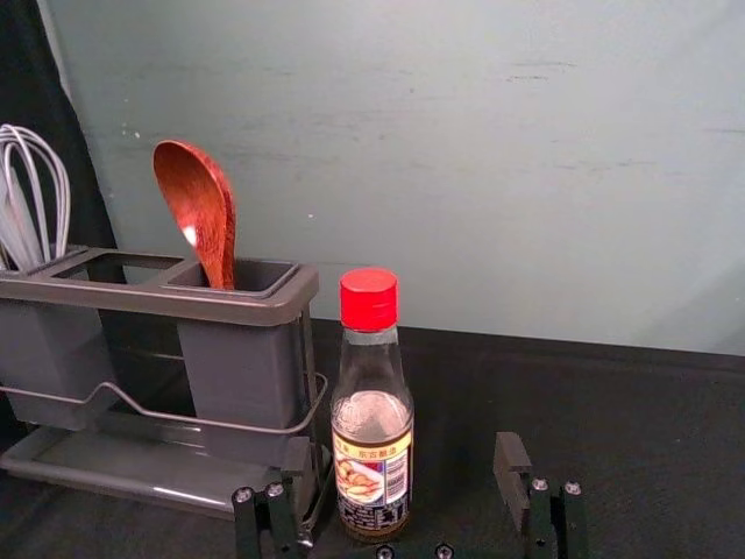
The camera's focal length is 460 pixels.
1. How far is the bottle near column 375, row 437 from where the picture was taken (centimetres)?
24.0 centimetres
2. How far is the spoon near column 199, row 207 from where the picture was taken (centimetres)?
26.8 centimetres
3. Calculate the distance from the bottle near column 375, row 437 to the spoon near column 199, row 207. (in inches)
6.5 inches
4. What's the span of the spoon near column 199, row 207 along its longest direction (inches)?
3.0 inches
